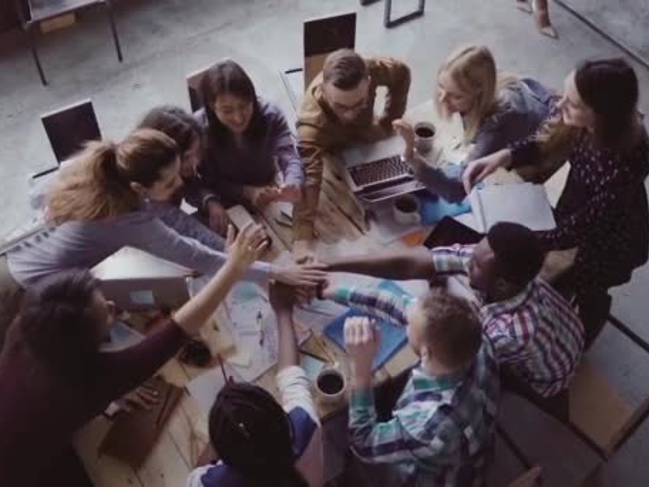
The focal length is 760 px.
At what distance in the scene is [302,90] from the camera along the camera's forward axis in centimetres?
326

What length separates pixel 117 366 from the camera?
6.21ft

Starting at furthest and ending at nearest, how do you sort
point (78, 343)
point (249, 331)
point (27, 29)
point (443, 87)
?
point (27, 29), point (443, 87), point (249, 331), point (78, 343)

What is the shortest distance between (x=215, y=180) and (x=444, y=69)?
912mm

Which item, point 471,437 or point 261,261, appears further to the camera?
point 261,261

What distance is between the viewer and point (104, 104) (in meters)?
4.00

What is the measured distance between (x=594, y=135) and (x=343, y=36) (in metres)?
1.16

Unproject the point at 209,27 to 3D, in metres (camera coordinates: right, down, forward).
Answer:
(-0.67, -1.27, 4.45)

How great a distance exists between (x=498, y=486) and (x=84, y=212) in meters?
1.64

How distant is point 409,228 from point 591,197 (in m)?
0.59

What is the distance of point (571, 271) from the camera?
8.19 ft

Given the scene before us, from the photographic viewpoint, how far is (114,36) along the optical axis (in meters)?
4.15

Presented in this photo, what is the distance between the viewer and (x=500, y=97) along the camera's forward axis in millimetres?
2740

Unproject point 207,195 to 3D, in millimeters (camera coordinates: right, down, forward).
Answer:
(-413, -168, 2668)

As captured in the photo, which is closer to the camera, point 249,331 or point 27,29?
point 249,331

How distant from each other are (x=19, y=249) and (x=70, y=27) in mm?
2466

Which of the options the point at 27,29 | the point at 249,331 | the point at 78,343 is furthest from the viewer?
the point at 27,29

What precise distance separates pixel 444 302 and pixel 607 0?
352cm

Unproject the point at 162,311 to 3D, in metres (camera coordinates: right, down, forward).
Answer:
(-0.48, 0.20, 2.26)

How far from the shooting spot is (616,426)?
7.57ft

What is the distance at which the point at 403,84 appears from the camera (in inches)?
114

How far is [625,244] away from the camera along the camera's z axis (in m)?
2.49

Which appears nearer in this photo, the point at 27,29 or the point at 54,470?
the point at 54,470
